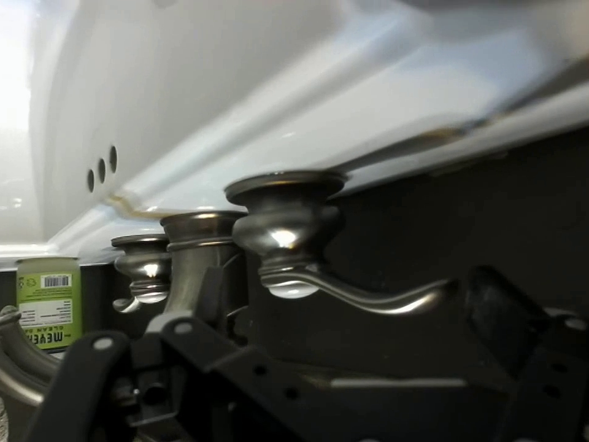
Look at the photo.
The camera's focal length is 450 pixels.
Operator: How far off is the spot at pixel (18, 244) from whoever took this picture?
Robot: Somewhere near 42.4 cm.
Operator: How much distance separates the camera from the spot at pixel (488, 415)?
Robot: The depth is 8.8 cm.
Operator: Which is more close to camera, the spot at pixel (227, 204) or the spot at pixel (551, 280)?
Robot: The spot at pixel (551, 280), it seems.
Operator: is the spot at pixel (304, 116) behind the spot at pixel (74, 28) depth-wise
Robot: no
